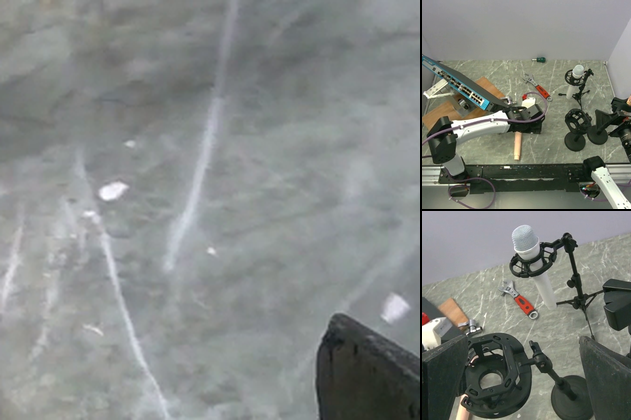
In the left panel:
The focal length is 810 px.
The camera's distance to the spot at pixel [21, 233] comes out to 24.6 cm.
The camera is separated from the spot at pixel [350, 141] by 26.2 cm.
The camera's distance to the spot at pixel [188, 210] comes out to 25.7 cm.
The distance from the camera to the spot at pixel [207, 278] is 26.5 cm.
